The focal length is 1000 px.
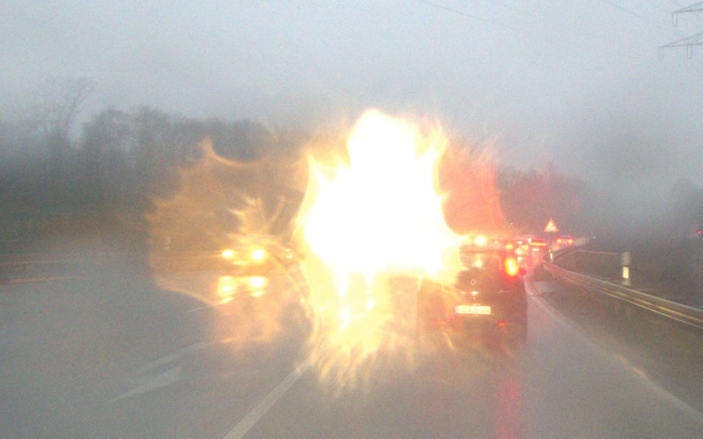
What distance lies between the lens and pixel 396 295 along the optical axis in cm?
1365

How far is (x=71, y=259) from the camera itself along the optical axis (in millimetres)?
33533

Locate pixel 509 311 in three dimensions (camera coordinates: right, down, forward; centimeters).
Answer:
(216, 120, 1353)

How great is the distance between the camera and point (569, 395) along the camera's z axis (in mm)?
9454

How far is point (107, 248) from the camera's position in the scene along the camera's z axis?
35359mm

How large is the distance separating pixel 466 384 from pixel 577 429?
226 inches

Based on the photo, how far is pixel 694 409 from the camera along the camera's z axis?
29.0 ft

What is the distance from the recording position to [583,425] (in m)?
7.96

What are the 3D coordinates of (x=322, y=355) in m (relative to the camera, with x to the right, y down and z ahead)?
(-0.36, 1.64, 12.74)

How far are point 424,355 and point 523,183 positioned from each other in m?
47.5

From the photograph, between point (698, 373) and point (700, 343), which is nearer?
point (698, 373)

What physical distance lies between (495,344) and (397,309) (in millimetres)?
1423

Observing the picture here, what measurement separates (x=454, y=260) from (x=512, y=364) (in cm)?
154

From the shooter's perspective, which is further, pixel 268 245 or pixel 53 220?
pixel 268 245

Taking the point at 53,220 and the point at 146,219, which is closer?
the point at 53,220

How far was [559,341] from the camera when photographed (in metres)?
13.5

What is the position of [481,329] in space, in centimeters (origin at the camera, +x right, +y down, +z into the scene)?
(177, 143, 1350)

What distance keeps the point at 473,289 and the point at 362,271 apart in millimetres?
37328

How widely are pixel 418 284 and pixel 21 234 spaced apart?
2069 centimetres

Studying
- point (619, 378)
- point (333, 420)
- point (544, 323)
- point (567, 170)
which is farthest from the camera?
point (567, 170)

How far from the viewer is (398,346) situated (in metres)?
13.4

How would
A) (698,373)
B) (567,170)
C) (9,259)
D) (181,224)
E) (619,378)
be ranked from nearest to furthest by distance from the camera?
(698,373) → (619,378) → (9,259) → (181,224) → (567,170)

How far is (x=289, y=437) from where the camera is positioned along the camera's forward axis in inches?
293
